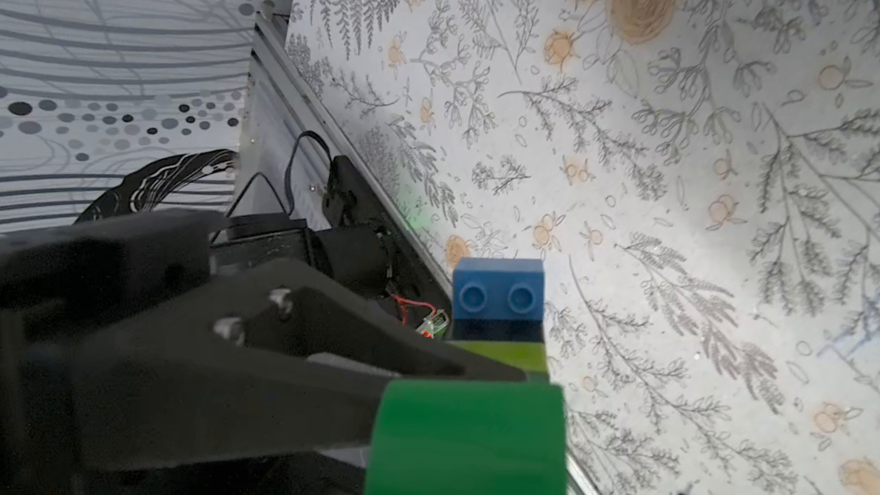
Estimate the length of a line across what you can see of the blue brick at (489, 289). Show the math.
True span ≈ 2.7 cm
Edges: (453, 289), (543, 291)
Span in the image = sqrt((543 - 453)^2 + (291 - 289)^2) = 90 px
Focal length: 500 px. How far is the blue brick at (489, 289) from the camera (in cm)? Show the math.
Distance = focal length * true span / span in the image = 500 * 2.7 / 90 = 15.0 cm
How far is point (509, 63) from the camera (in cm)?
32.0
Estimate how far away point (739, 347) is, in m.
0.25
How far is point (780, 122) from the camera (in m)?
0.22
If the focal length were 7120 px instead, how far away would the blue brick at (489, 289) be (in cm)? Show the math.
Distance = focal length * true span / span in the image = 7120 * 2.7 / 90 = 213.6 cm
